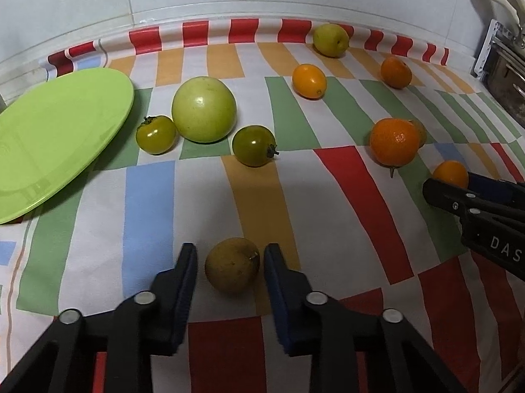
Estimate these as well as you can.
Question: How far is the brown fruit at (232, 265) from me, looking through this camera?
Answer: 0.11 m

